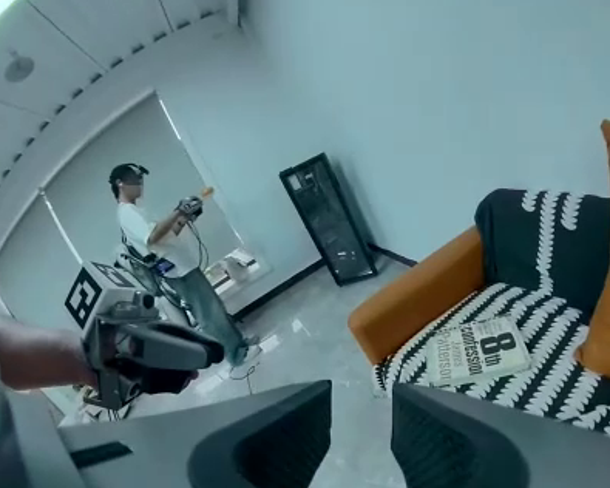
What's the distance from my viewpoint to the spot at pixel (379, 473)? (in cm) 56.6 cm
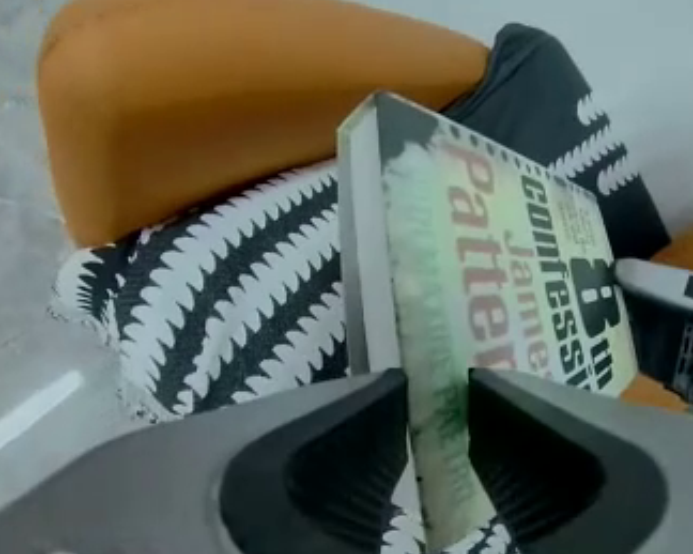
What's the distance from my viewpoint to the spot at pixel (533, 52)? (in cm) 39.5 cm
